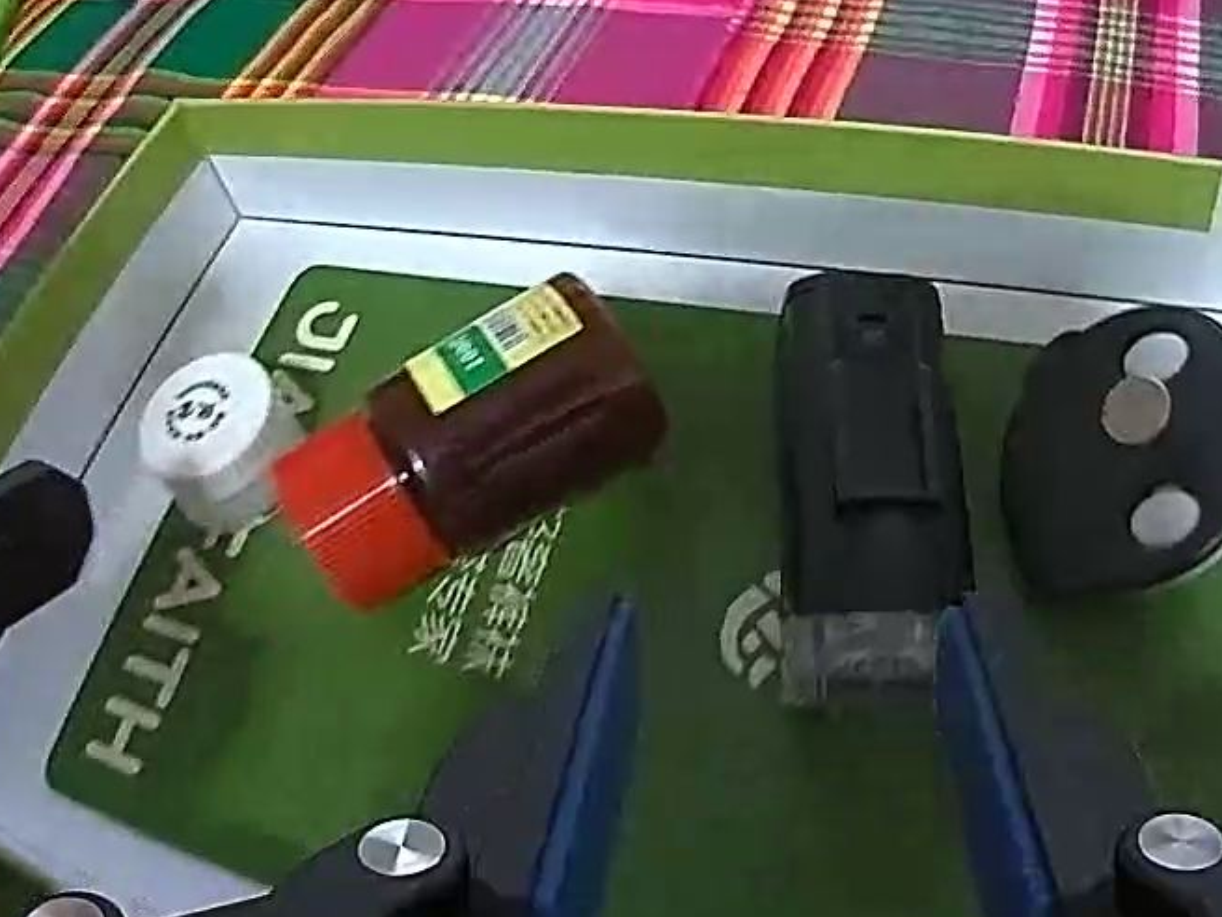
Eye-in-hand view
Moving a pointer leftward across the image, is the white cap at column 220, row 412 reached after the jar at column 520, row 412? Yes
A tally swapped the sizes of the two items. Which item, the jar at column 520, row 412 or the red lid at column 343, row 498, did it record as the large one? The red lid
Starting above the jar at column 520, row 412, does the gripper need to move left in the image to reach the white cap at column 220, row 412? Yes
When carrying the jar at column 520, row 412 past obstacles, does the arm need less clearance than with the red lid at column 343, row 498? No
